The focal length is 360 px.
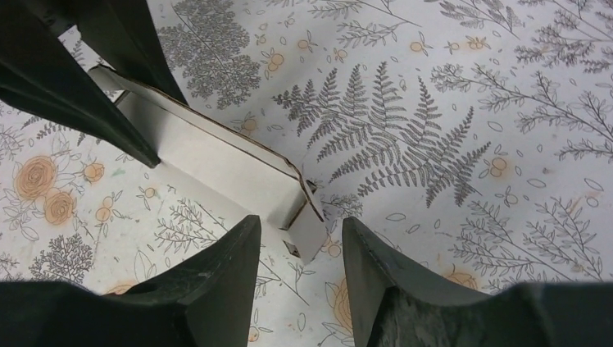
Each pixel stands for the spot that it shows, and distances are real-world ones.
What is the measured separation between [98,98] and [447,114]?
8.39 inches

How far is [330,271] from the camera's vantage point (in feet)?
0.759

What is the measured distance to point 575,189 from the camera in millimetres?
220

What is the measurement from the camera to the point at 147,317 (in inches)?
1.75

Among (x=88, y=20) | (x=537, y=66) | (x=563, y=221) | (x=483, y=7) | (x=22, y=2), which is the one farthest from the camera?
(x=483, y=7)

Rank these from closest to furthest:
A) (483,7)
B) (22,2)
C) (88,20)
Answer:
(22,2) → (88,20) → (483,7)

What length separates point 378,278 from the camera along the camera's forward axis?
0.082 meters

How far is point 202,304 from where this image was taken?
0.065 meters

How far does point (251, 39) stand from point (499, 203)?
8.98 inches

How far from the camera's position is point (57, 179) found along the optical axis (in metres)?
0.293

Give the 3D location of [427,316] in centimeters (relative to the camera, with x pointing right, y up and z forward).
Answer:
(1.7, -2.0, 4.8)

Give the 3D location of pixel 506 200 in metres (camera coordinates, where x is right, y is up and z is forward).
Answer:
(0.127, -0.017, 0.226)

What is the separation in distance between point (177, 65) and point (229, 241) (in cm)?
24.5

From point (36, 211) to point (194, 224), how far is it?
144 mm

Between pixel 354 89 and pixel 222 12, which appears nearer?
pixel 354 89

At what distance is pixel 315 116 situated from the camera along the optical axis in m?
0.268

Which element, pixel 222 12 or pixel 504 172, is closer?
pixel 504 172

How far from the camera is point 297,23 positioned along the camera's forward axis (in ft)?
0.978

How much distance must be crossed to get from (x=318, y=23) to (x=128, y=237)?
22.7 centimetres

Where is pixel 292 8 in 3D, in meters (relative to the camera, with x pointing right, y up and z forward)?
(-0.012, 0.140, 0.303)

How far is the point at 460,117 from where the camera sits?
0.248 metres

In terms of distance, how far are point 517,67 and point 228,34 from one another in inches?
8.99

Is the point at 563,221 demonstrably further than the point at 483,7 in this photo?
No
